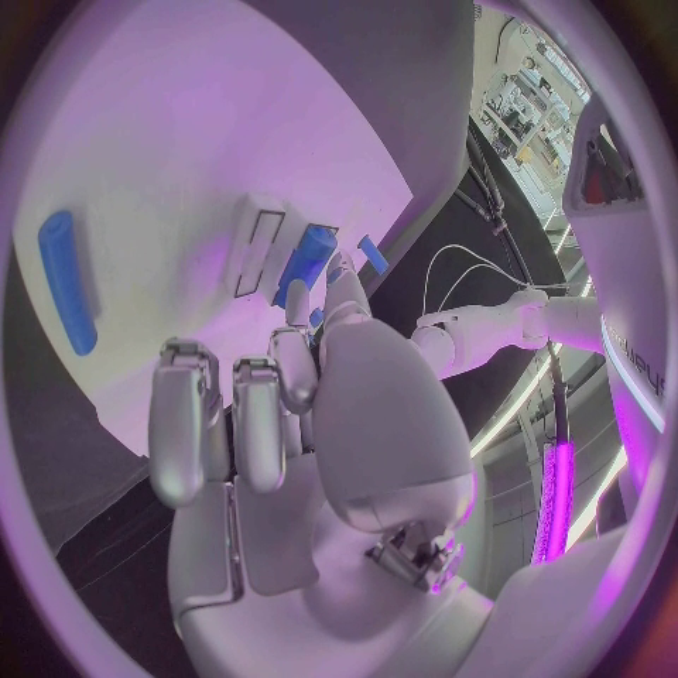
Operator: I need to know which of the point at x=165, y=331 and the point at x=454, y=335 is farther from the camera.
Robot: point at x=454, y=335
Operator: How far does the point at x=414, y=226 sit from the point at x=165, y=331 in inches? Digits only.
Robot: 20.5
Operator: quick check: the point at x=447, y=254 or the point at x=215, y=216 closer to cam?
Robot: point at x=215, y=216
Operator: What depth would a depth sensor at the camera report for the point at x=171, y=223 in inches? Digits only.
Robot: 2.4
